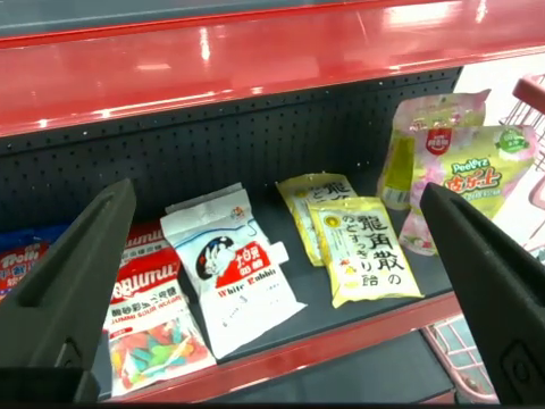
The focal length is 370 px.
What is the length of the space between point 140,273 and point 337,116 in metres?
0.41

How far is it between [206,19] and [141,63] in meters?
0.04

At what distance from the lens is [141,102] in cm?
17.3

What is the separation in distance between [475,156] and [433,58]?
36.4cm

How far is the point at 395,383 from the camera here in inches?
33.64

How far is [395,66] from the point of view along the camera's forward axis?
208mm

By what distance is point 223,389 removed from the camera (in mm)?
471

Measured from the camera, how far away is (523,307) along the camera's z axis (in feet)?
0.27

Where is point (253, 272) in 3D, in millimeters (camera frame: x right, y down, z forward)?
(-27, 97, 523)

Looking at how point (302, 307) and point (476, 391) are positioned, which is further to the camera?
point (476, 391)

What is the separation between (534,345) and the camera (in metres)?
0.08

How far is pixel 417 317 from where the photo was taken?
55.9 centimetres

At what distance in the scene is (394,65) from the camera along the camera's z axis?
0.21m

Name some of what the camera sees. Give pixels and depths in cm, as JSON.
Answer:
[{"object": "pink-green pouch", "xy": [458, 170], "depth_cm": 52.7}]

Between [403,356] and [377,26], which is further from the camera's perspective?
[403,356]

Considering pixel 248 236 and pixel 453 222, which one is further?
pixel 248 236

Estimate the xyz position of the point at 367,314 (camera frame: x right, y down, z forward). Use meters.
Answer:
(0.134, 0.156, 0.529)

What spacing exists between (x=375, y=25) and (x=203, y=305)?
404 mm
